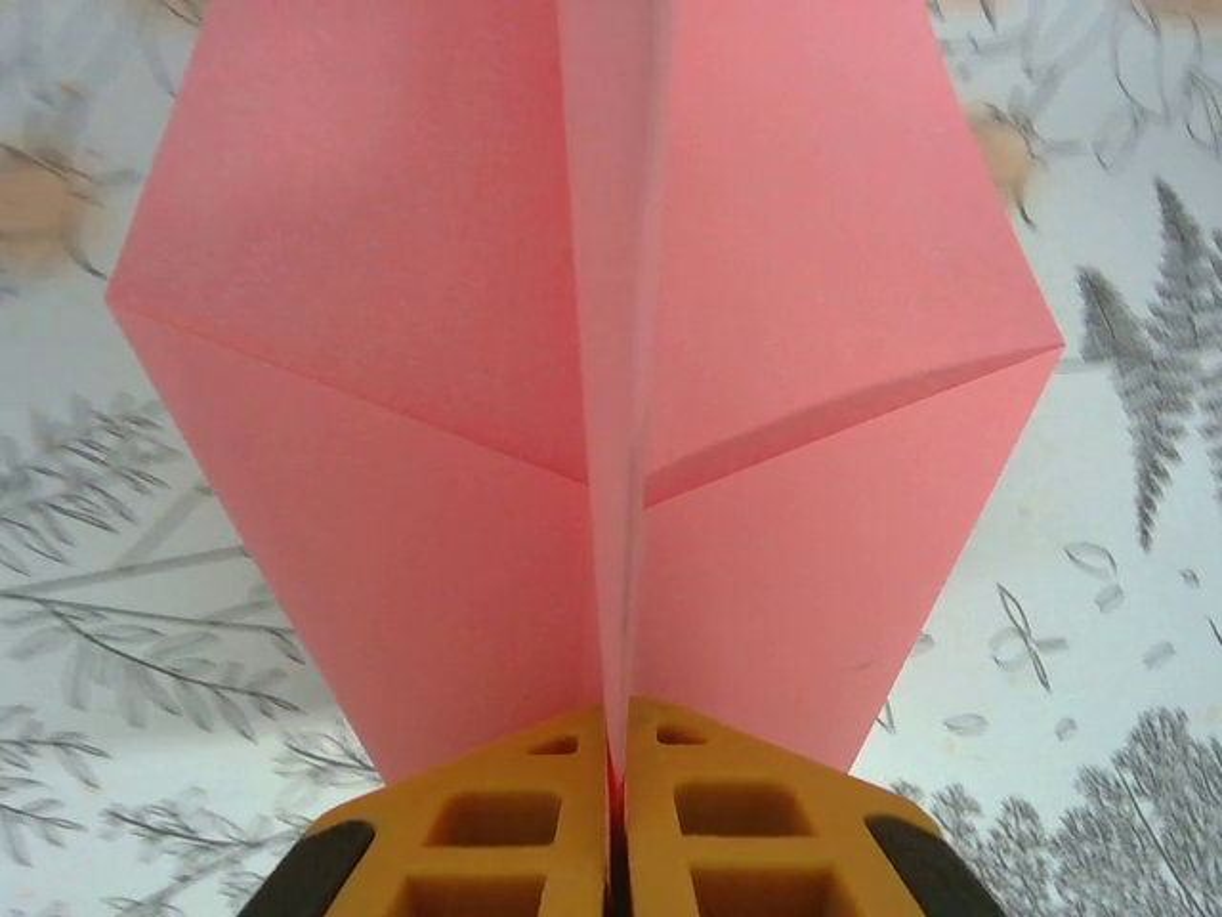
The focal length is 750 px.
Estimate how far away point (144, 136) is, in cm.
10.2
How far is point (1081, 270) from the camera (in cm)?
12.3
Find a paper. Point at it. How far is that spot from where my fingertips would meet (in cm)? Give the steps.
Where the fingertips would meet: pixel (618, 739), depth: about 9.3 cm
Paper: pixel (596, 348), depth: about 9.1 cm
Forward = object depth - fingertip depth = 9.1 - 9.3 = -0.2 cm
Right of the fingertips: about -0.3 cm
Down from the fingertips: about -4.8 cm
Straight-line distance = sqrt(forward^2 + right^2 + down^2) = sqrt((-0.2)^2 + (-0.3)^2 + (-4.8)^2) = 4.8 cm
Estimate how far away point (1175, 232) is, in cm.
12.5
